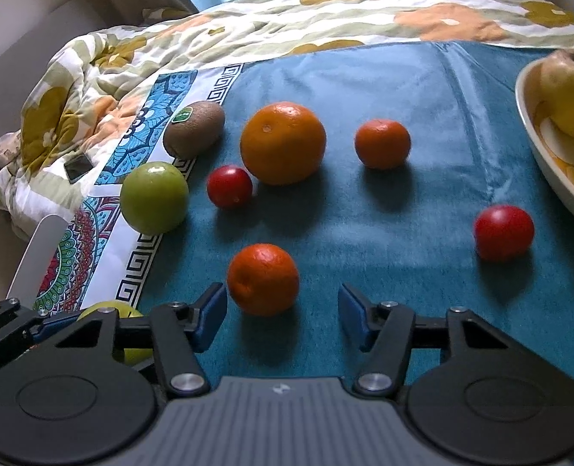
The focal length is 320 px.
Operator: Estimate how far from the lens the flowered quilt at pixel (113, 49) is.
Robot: 1028 millimeters
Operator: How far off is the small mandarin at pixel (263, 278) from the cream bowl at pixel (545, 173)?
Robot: 179 millimeters
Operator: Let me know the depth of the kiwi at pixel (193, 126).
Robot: 243 millimeters
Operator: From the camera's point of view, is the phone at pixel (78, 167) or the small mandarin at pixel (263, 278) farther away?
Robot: The phone
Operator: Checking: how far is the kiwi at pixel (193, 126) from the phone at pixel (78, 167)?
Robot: 693 millimeters
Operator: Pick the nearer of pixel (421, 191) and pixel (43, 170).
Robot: Pixel (421, 191)
